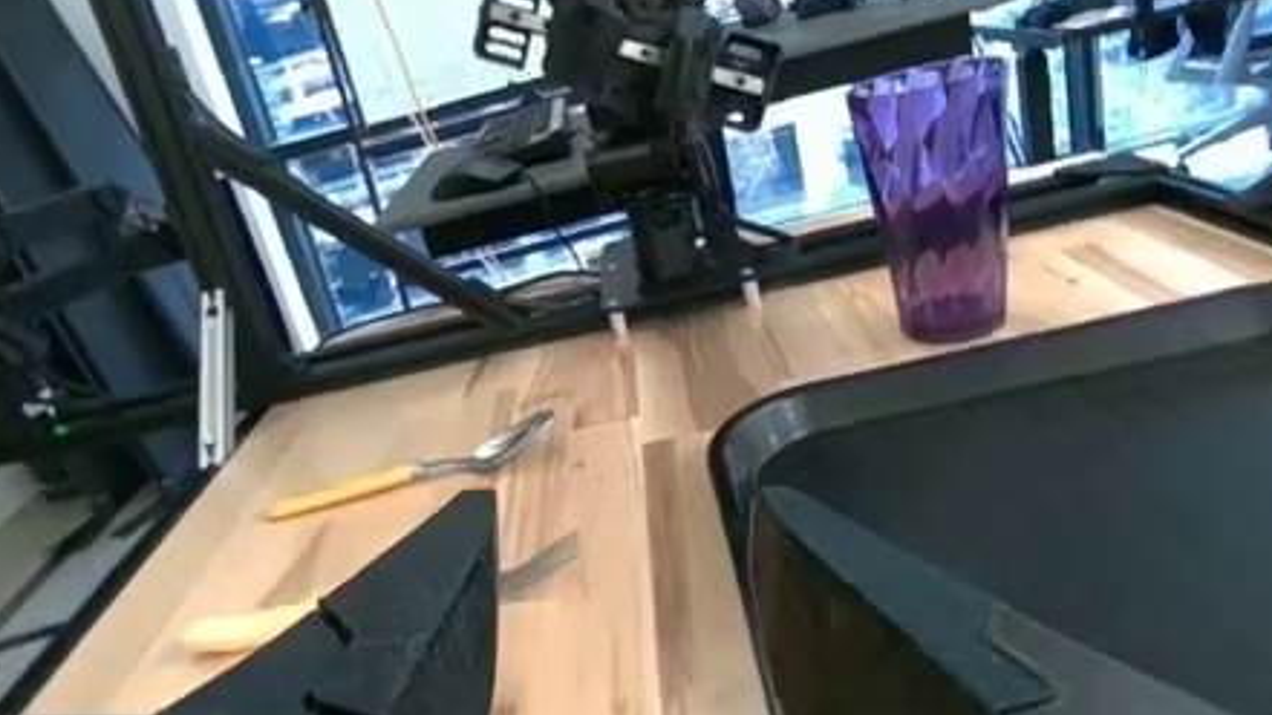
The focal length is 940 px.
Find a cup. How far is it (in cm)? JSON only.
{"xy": [924, 108], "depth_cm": 52.4}
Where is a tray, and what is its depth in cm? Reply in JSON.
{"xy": [1091, 531], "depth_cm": 37.6}
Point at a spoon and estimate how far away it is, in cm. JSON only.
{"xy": [503, 448], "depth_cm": 59.6}
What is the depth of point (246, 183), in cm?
75.0
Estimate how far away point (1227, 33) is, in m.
2.985
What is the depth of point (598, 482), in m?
0.530
